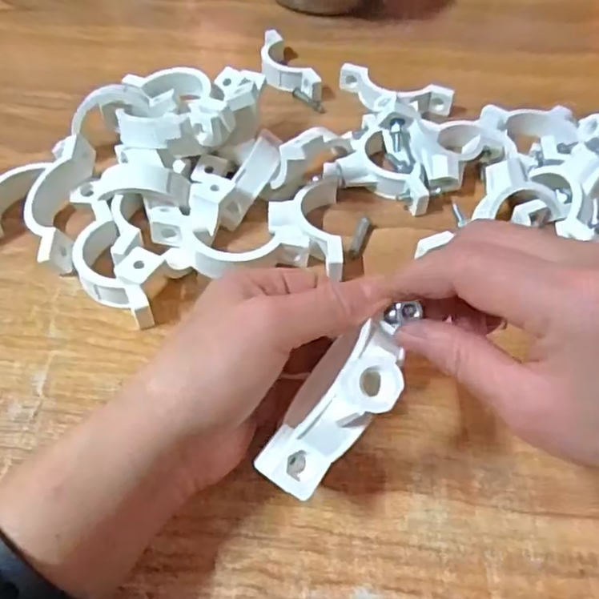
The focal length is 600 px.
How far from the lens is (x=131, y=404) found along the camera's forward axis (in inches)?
8.00

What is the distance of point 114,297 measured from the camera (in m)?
0.32

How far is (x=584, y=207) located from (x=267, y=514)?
237 millimetres

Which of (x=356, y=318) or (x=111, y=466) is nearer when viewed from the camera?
(x=111, y=466)

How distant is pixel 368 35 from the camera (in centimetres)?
54.8

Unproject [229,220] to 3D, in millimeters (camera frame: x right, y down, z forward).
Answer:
(-42, -48, 362)

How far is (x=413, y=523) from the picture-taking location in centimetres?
25.3

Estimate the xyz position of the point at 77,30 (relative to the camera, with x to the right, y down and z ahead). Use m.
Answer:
(-0.207, -0.250, 0.558)

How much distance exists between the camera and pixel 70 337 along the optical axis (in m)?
0.31

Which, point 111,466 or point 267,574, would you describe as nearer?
point 111,466

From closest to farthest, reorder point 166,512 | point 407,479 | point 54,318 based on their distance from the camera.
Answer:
point 166,512, point 407,479, point 54,318

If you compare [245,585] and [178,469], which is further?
[245,585]

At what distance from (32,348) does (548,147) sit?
0.33m

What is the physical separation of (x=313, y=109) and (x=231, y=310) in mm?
288

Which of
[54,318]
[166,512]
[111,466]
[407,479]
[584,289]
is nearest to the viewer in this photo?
[584,289]

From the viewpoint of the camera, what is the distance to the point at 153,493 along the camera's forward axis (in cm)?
20.7

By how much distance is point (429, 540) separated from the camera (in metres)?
0.25

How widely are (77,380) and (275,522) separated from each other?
0.12 meters

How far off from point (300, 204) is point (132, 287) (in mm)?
112

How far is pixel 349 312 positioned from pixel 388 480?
0.282 ft

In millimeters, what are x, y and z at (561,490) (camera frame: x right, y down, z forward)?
(115, 84, 264)

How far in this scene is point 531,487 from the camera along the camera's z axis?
0.26 metres

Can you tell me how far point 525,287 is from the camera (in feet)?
0.59
